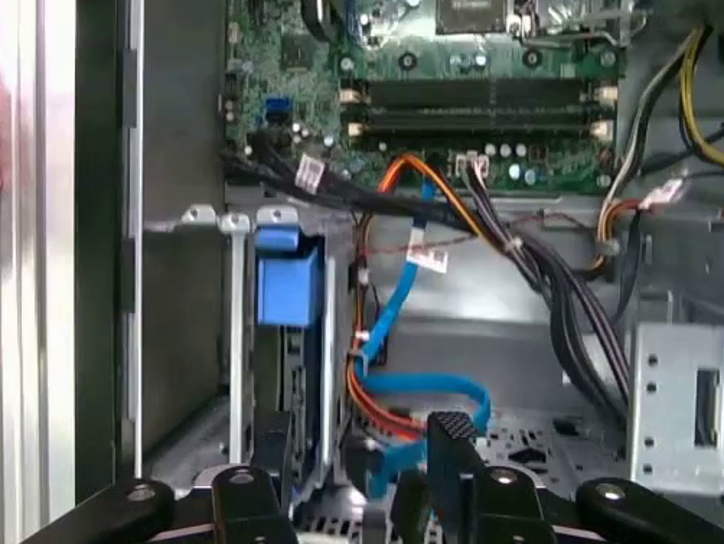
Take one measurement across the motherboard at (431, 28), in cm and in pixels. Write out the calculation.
Actual size: about 24.3 cm
Endpoints: (228, 28), (620, 28)
Apparent size = 620 - 228 = 392 px
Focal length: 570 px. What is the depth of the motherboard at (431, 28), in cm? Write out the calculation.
Depth = focal length * actual size / apparent size = 570 * 24.3 / 392 = 35.3 cm
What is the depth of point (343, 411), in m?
0.295
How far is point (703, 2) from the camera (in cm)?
27.9
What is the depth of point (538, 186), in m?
0.347
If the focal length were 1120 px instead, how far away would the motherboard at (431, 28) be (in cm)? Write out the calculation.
Depth = focal length * actual size / apparent size = 1120 * 24.3 / 392 = 69.4 cm
